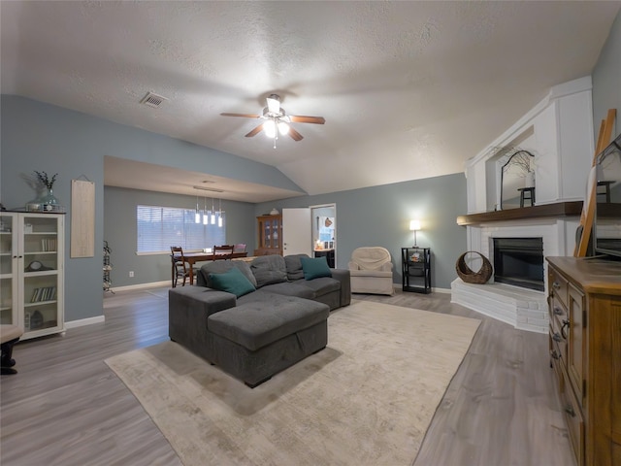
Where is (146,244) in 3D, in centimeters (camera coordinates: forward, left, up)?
(588, 392, -27)

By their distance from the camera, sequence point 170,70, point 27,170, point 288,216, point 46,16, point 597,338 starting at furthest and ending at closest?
point 288,216
point 27,170
point 170,70
point 46,16
point 597,338

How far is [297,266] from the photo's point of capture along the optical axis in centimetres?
399

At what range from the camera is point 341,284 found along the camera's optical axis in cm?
382

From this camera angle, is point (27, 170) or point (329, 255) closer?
point (27, 170)

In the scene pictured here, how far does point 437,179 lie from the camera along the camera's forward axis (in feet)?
15.9

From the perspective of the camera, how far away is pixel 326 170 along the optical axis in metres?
5.50

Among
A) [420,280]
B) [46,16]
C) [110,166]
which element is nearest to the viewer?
[46,16]

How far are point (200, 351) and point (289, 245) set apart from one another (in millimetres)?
4591

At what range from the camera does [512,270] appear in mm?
3721

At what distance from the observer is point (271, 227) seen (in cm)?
757

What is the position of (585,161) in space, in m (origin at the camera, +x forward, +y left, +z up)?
(2.54, -2.83, 0.73)

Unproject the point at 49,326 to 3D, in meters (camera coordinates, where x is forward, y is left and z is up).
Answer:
(2.78, 2.94, -1.06)

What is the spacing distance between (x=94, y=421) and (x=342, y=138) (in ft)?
13.8

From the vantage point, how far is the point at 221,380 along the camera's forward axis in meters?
1.94

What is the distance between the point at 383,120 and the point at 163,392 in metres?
3.85

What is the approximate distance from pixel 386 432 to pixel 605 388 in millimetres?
1000

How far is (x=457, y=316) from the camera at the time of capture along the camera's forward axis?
3.37 meters

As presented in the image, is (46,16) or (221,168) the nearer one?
(46,16)

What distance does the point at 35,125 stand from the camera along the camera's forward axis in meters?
2.86

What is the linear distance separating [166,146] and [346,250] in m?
4.35

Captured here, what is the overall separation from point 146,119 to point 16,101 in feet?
3.95

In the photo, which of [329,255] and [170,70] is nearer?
[170,70]
